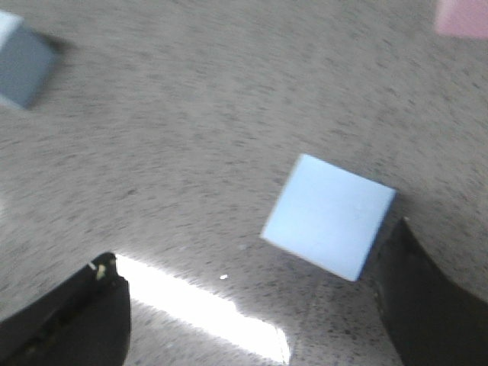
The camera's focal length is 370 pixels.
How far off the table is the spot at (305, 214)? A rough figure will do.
58 millimeters.
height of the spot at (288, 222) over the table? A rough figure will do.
58 millimeters.
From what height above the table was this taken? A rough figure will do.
290 millimeters.
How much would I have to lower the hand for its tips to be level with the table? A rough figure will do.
170 millimeters.
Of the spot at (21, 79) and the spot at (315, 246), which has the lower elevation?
The spot at (21, 79).
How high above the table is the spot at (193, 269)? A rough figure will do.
0 millimeters.
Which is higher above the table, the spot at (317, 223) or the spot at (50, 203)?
The spot at (317, 223).
